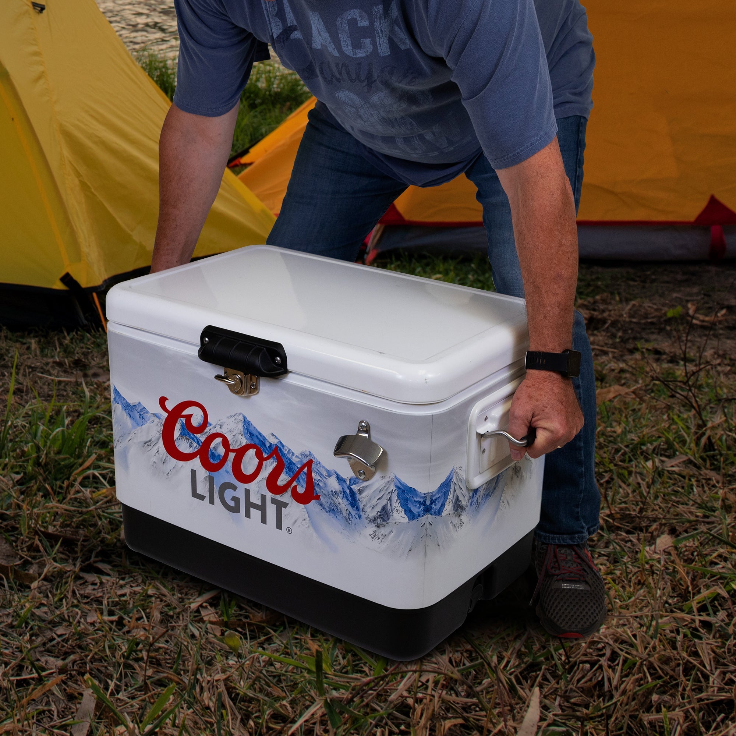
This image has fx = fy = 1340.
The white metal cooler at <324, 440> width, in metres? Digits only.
0.613
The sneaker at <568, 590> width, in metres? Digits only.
0.105
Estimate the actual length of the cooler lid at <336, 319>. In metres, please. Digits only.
0.539
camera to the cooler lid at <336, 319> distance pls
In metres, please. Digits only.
1.720
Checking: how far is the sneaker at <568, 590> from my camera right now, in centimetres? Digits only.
184.7
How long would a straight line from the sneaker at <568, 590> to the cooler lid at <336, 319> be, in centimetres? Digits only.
50.4
